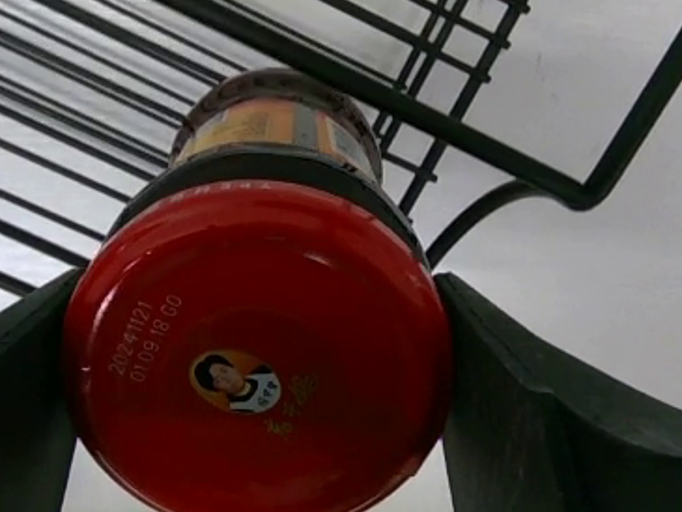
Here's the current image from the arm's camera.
Question: Distance of the red-lidded jar at [258, 357] from the gripper fingertips? (in cm) Number only.
Answer: 3.7

